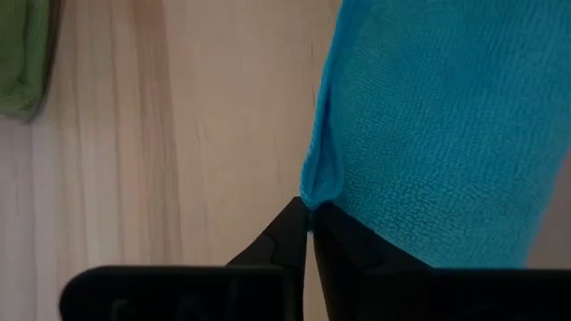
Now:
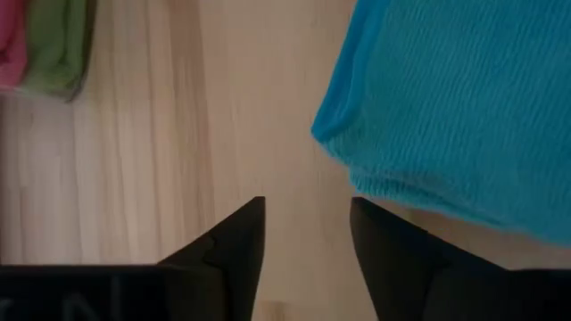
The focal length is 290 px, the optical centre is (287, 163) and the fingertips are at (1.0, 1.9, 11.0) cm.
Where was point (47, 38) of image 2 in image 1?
[5, 55]
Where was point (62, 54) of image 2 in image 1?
[21, 72]
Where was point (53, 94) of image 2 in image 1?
[10, 116]
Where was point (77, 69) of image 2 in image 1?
[36, 90]
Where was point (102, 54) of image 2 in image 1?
[64, 75]
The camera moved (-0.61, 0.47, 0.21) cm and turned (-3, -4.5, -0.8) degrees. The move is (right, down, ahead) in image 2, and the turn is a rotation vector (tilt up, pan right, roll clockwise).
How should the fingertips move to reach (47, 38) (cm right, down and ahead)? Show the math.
Same point in image 1: (5, 55)
Lens distortion: small
With the camera's turn undone = (5, 55) rotated by (3, 4.5, 0.8) degrees = (43, 42)
Shift in x = 43 - 47 = -4 px, too small to triangulate
Depth ≈ 21.6 cm
Right of the camera ≈ -18.2 cm
Down from the camera ≈ -9.4 cm
Offset = (right, down, depth) - fingertips = (-18.2, -9.4, 21.6) - (1.0, 1.9, 11.0) = (-19.2, -11.3, 10.6) cm
If I closed now, would that point be between the fingertips? no
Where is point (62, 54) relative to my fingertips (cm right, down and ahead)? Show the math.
Same point in image 1: (21, 72)
Lens distortion: small
With the camera's turn undone = (21, 72) rotated by (3, 4.5, 0.8) degrees = (57, 58)
Shift in x = 57 - 62 = -5 px, too small to triangulate
Depth ≈ 22.6 cm
Right of the camera ≈ -17.8 cm
Down from the camera ≈ -8.6 cm
Offset = (right, down, depth) - fingertips = (-17.8, -8.6, 22.6) - (1.0, 1.9, 11.0) = (-18.8, -10.5, 11.6) cm
If I closed now, would that point be between the fingertips? no
